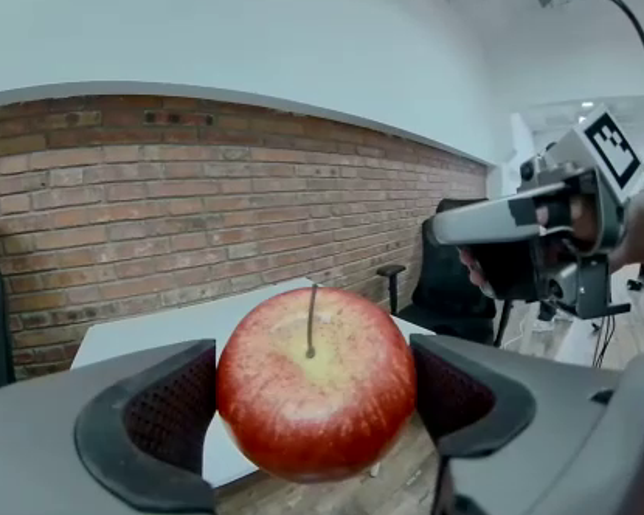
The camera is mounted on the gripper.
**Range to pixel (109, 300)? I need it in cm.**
55.9 cm

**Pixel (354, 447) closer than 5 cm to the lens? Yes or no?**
No

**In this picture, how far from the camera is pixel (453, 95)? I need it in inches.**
60.7 in

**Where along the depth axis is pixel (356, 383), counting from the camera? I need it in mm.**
79 mm

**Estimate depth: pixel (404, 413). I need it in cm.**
8.1 cm

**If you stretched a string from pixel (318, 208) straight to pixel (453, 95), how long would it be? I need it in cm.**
168.0 cm

